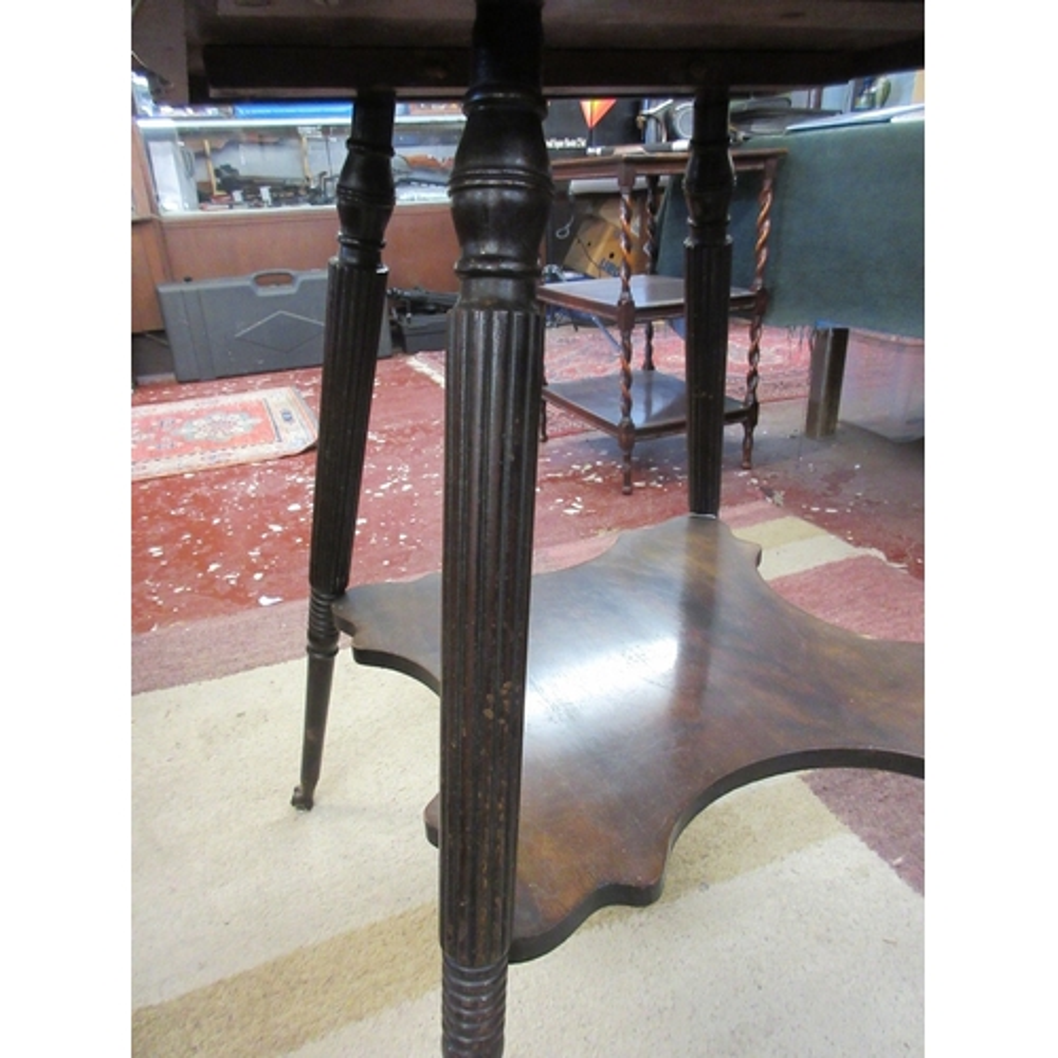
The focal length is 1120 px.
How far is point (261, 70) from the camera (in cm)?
102.0
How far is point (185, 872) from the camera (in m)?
1.226
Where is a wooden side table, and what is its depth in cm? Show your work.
Position in the image: (652, 305)
Opposite edges: (627, 491), (678, 153)
Span in the image = √((678 - 627)² + (491 - 153)²) = 342 px
Real span ≈ 61.5 cm
Depth = focal length × real span / span in the image = 1120 × 61.5 / 342 = 201.4 cm
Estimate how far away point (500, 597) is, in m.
0.885
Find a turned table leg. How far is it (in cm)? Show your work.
Position in the image: (343, 405)
Opposite edges: (305, 805), (381, 94)
Span in the image = √((381 - 305)² + (805 - 94)²) = 715 px
Real span ≈ 72.5 cm
Depth = focal length × real span / span in the image = 1120 × 72.5 / 715 = 113.6 cm
